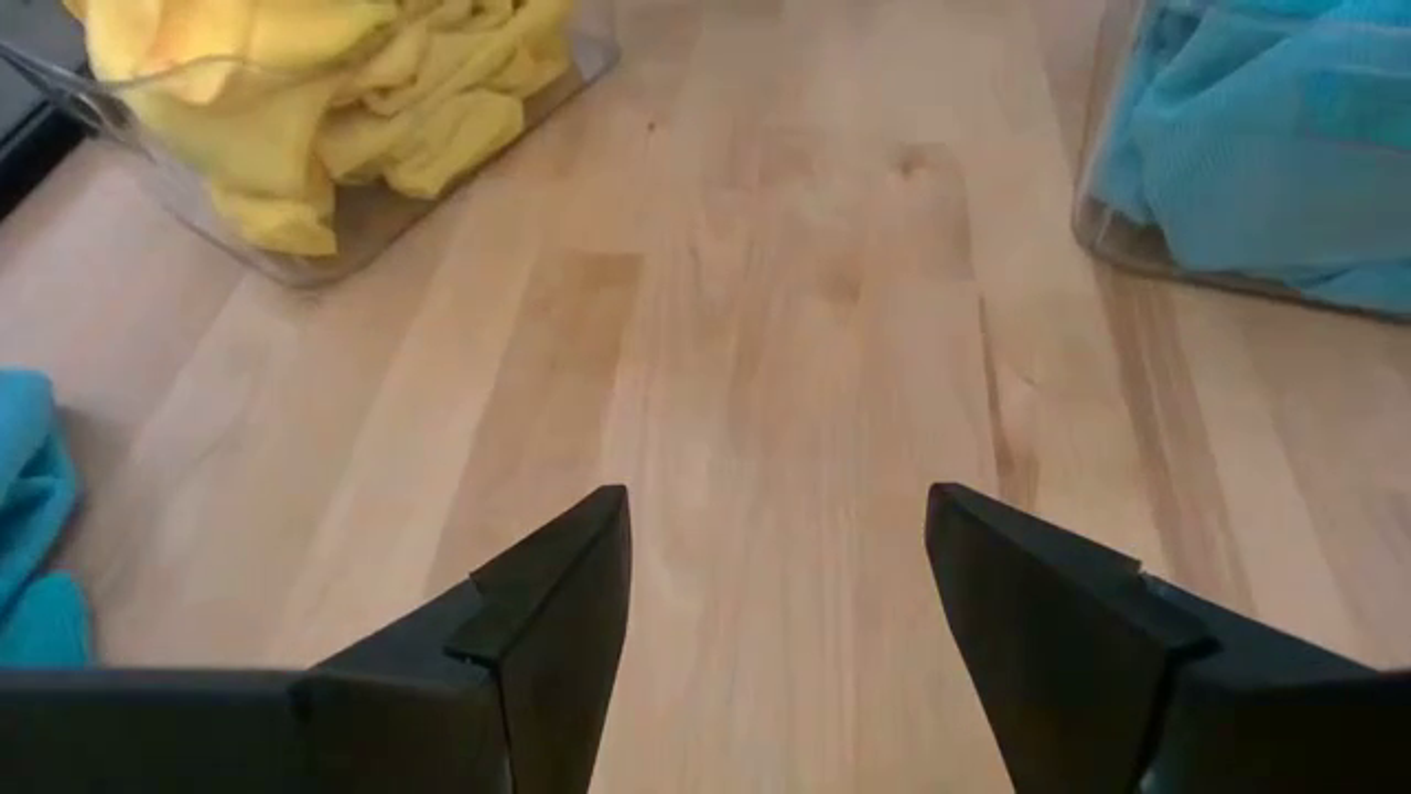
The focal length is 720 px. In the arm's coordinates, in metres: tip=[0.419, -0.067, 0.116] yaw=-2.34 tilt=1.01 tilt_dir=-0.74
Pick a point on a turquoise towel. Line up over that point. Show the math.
Turquoise towel: at (40, 598)
Where the gripper would land: (768, 724)
Offset right in the image ~ -0.240 m
Offset up in the image ~ 0.041 m
Image right, in the arm's axes = (cos(yaw), sin(yaw)) = (cos(-2.34), sin(-2.34)) = (-0.696, -0.718)
Image up, in the arm's axes = (-sin(yaw), cos(yaw)) = (0.718, -0.696)
Move = offset right * image right + offset up * image up = -0.240 * (-0.696, -0.718) + 0.041 * (0.718, -0.696) = (0.196, 0.144) m
New position = tip + move = (0.419, -0.067) + (0.196, 0.144) = (0.615, 0.077) m
Distance to move = sqrt(0.196**2 + 0.144**2) = 0.243 m
Lined up to begin with (within 0.02 m)? 0.243 >= 0.02, so no
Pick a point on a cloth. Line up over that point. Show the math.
Cloth: at (1257, 146)
Where the gripper would land: (768, 724)
Offset right in the image ~ 0.160 m
Offset up in the image ~ 0.149 m
Image right, in the arm's axes = (cos(yaw), sin(yaw)) = (cos(-2.34), sin(-2.34)) = (-0.696, -0.718)
Image up, in the arm's axes = (-sin(yaw), cos(yaw)) = (0.718, -0.696)
Move = offset right * image right + offset up * image up = 0.160 * (-0.696, -0.718) + 0.149 * (0.718, -0.696) = (-0.004, -0.219) m
New position = tip + move = (0.419, -0.067) + (-0.004, -0.219) = (0.415, -0.286) m
Distance to move = sqrt((-0.004)**2 + (-0.219)**2) = 0.219 m
Lined up to begin with (within 0.02 m)? 0.219 >= 0.02, so no
